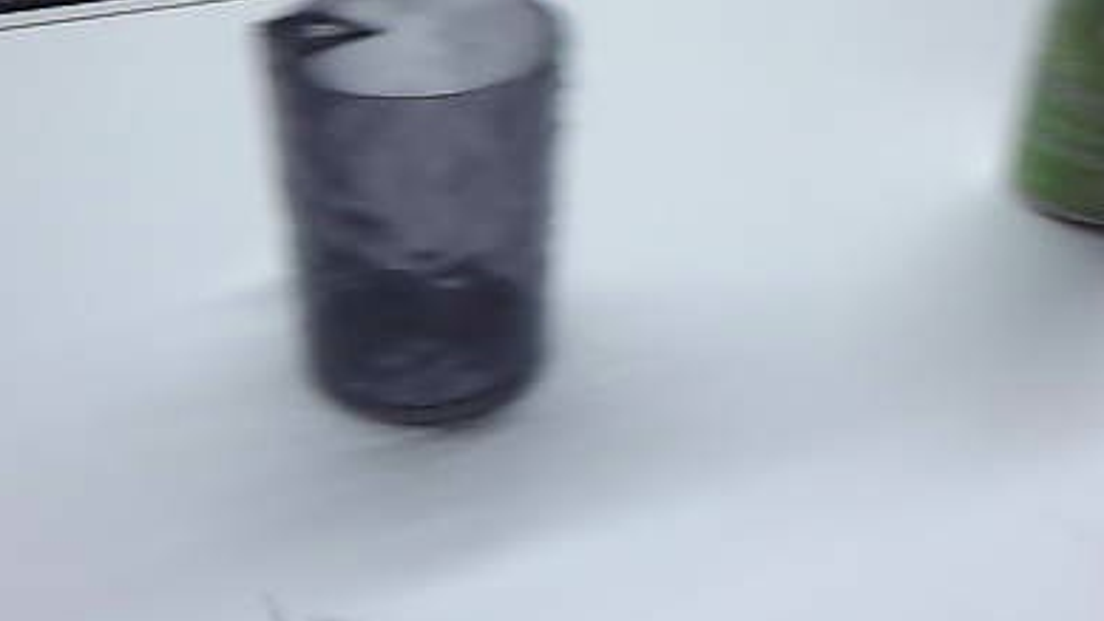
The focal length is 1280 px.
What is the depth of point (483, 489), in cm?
32.3
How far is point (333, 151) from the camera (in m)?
0.305
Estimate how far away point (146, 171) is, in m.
0.459
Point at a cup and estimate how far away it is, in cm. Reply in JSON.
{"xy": [415, 194], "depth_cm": 30.7}
